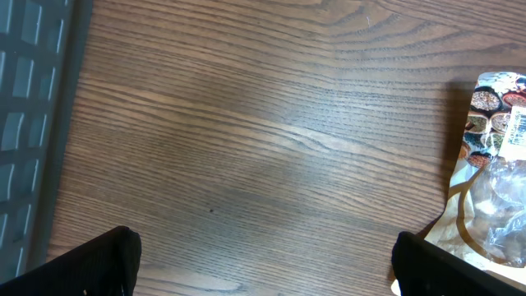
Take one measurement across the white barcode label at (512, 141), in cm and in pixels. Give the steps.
Actual span ~ 3.9 cm
Edge pixels: (512, 108), (512, 159)
Span in pixels = 159 - 108 = 51 px
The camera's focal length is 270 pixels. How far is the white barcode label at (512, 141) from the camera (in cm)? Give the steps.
Depth = focal length * actual span / span in pixels = 270 * 3.9 / 51 = 20.6 cm
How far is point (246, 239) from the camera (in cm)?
25.9
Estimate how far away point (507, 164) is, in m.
0.21
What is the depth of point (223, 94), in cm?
25.0
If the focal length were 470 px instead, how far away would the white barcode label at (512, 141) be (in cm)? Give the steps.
Depth = focal length * actual span / span in pixels = 470 * 3.9 / 51 = 35.9 cm
